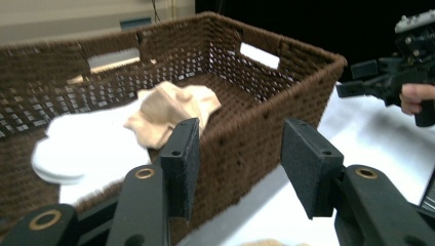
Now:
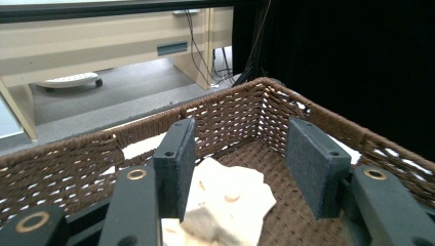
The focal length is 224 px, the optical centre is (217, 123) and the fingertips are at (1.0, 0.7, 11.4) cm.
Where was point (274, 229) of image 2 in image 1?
[219, 122]
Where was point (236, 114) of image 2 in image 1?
[188, 43]
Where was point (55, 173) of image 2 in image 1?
[29, 74]
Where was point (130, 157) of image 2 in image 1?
[96, 70]
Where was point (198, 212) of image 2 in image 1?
[153, 96]
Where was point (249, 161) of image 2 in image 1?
[202, 84]
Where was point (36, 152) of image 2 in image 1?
[11, 47]
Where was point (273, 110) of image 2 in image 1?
[218, 40]
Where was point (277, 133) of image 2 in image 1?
[224, 61]
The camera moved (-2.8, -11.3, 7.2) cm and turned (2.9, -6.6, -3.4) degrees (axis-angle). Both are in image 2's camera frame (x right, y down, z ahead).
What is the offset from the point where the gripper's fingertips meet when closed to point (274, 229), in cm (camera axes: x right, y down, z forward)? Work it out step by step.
In image 1: (219, 122)
Lens distortion: small
With the camera's turn undone = (219, 122) rotated by (-2.9, 6.6, 3.4) degrees = (245, 134)
Parallax in y = 134 - 229 = -95 px
Pixels from centre = 134 - 123 = 11 px
Depth = (focal length * move down - pixels from centre * move ahead) / parallax = (224 * (-11.3) - 11 * 7.2) / (-95) = (-2531.2 - 79.2) / (-95) = -2610.4 / (-95) = 27.5 cm
Right of the camera: about 7.0 cm
Down from the camera: about 13.2 cm
From the fingertips = (right, down, depth) - fingertips = (7.0, 13.2, 27.5) - (1.0, 0.7, 11.4) = (6.0, 12.5, 16.1) cm
Is that point where the fingertips would close? no
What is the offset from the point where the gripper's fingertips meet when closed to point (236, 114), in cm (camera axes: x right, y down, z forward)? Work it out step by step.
In image 1: (188, 43)
Lens distortion: small
With the camera's turn undone = (188, 43) rotated by (-2.9, 6.6, 3.4) degrees = (219, 55)
Parallax in y = 55 - 114 = -59 px
Pixels from centre = 55 - 123 = -68 px
Depth = (focal length * move down - pixels from centre * move ahead) / parallax = (224 * (-11.3) - (-68) * 7.2) / (-59) = (-2531.2 - (-489.6)) / (-59) = -2041.6 / (-59) = 34.6 cm
Right of the camera = (x - centre x) * depth / focal length = (236 - 217) * 34.6 / 224 = 2.9 cm
Down from the camera = (y - centre y) * depth / focal length = (114 - 123) * 34.6 / 224 = -1.4 cm
From the fingertips = (right, down, depth) - fingertips = (2.9, -1.4, 34.6) - (1.0, 0.7, 11.4) = (1.9, -2.1, 23.2) cm
Is that point where the fingertips would close? no
